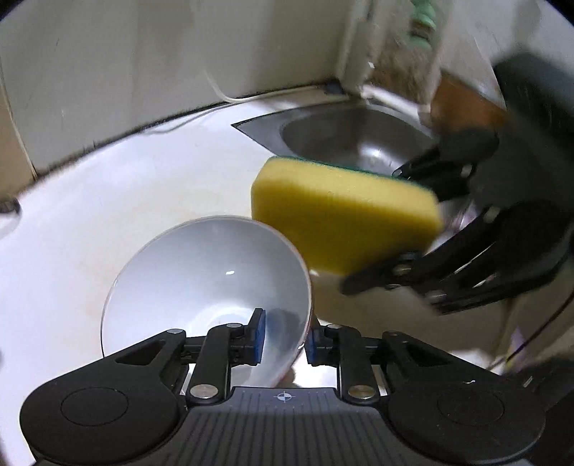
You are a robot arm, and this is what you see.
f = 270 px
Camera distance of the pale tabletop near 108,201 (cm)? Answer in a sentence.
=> The range from the camera to the pale tabletop near 108,201 is 24.5 cm.
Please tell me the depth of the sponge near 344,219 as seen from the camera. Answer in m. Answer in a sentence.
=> The sponge near 344,219 is at a depth of 0.135 m.
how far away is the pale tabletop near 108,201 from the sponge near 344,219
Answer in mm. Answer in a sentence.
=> The pale tabletop near 108,201 lies at a distance from the sponge near 344,219 of about 251 mm.
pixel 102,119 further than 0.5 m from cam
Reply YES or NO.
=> NO
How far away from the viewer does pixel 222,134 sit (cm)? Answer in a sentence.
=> The estimated depth of pixel 222,134 from the camera is 34.4 cm.
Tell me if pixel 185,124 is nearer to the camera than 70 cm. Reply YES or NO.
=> YES
